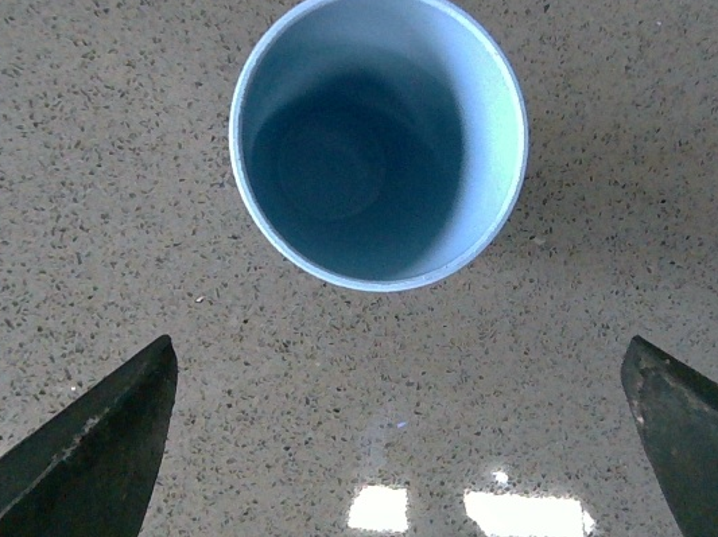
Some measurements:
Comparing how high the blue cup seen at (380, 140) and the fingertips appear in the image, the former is higher.
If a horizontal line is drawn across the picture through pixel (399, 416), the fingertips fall above it.
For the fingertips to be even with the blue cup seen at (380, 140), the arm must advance 15.7 cm.
